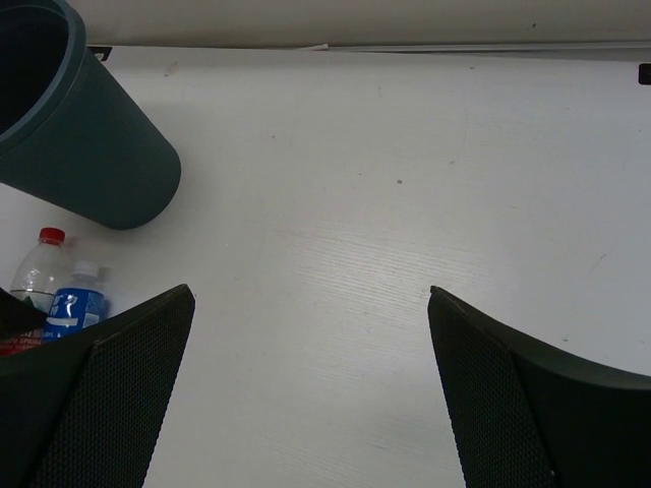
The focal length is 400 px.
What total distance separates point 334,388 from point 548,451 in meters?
0.418

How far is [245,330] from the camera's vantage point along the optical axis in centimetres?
51.4

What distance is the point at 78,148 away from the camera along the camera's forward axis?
1.418 ft

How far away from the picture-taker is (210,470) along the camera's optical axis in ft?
1.531

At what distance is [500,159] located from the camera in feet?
1.684

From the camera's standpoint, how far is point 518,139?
1.695 feet

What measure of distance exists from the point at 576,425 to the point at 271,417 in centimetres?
45.7

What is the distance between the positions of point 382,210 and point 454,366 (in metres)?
0.418

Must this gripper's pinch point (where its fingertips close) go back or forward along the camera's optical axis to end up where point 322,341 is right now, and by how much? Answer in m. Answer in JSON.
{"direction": "forward", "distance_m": 0.338}

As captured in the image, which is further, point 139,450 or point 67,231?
point 67,231

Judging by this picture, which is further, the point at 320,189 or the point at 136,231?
the point at 136,231

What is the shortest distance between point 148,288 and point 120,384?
1.671 ft

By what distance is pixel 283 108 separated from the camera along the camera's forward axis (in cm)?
61.9

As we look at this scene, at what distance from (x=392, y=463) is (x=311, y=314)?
0.620 feet

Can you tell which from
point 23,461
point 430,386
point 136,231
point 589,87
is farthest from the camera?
point 136,231

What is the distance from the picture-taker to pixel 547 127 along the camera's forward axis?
1.684ft

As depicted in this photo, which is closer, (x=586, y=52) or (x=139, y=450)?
(x=139, y=450)

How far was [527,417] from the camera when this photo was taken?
75 millimetres

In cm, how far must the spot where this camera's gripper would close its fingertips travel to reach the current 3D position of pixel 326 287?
36.1

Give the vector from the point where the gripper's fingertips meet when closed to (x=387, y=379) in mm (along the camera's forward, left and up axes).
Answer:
(307, -76, -132)

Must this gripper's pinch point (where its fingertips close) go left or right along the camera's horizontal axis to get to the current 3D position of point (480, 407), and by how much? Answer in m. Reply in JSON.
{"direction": "right", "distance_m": 0.045}

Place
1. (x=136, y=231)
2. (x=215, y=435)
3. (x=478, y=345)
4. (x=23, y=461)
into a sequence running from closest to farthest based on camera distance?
(x=23, y=461) < (x=478, y=345) < (x=215, y=435) < (x=136, y=231)

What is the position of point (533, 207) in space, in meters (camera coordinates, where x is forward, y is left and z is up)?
(0.484, -0.254, 0.052)

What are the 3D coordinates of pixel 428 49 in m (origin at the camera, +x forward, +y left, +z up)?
(0.598, -0.156, 0.304)

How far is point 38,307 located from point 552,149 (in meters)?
0.710

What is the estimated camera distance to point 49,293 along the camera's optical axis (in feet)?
1.773

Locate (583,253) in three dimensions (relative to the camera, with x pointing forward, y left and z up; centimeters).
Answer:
(45.4, -29.7, -0.4)
